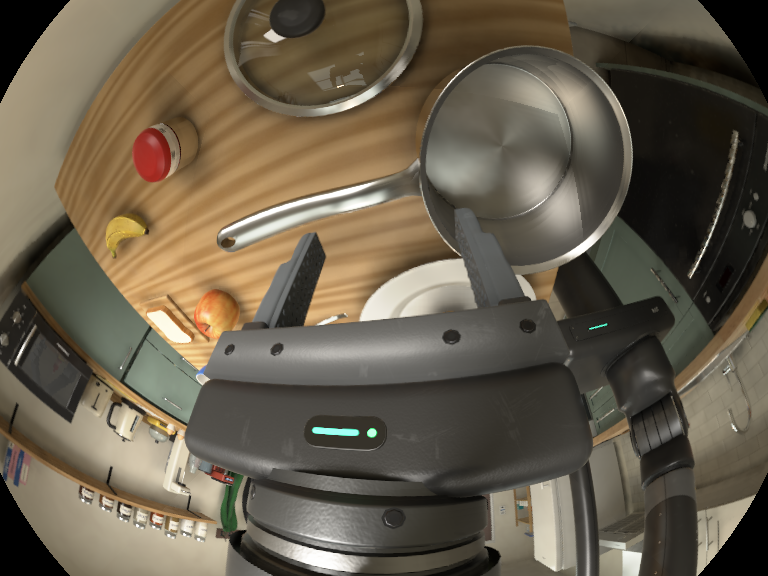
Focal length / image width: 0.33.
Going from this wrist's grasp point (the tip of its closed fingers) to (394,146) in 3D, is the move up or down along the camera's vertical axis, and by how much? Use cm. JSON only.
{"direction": "up", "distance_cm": 10.1}

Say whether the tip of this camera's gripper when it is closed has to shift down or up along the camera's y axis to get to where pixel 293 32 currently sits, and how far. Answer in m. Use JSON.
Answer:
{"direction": "up", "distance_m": 0.141}

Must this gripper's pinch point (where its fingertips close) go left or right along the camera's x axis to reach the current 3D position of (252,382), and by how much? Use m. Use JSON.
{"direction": "left", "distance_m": 0.040}

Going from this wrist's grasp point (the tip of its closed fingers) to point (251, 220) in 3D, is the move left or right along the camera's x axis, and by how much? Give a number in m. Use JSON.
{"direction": "left", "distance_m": 0.104}

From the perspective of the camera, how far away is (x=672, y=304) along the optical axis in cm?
47.1

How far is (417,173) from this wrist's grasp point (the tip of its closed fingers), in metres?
0.054

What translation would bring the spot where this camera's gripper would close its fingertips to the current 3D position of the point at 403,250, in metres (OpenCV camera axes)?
(0.022, -0.012, 0.151)

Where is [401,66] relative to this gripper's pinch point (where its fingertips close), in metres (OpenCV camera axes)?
(0.013, -0.149, 0.004)

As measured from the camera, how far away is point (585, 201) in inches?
7.15

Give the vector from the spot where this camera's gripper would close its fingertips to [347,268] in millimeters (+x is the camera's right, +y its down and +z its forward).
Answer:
(-48, 8, 174)

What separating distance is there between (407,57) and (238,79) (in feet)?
0.502

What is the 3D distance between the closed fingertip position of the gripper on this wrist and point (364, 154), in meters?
0.122

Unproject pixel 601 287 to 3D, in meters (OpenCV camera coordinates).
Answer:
(0.542, -0.001, 0.479)

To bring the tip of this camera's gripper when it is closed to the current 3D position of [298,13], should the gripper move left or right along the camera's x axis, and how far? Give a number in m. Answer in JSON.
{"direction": "left", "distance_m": 0.058}

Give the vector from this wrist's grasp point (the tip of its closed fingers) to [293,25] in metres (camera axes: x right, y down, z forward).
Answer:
(-0.062, -0.144, -0.051)

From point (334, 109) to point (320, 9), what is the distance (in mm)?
95

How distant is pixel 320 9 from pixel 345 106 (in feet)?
0.305

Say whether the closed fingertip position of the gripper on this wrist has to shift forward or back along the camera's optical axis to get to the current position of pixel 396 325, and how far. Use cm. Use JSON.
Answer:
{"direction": "back", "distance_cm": 8.2}

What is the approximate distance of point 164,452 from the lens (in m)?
1.047

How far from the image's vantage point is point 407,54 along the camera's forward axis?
0.482ft
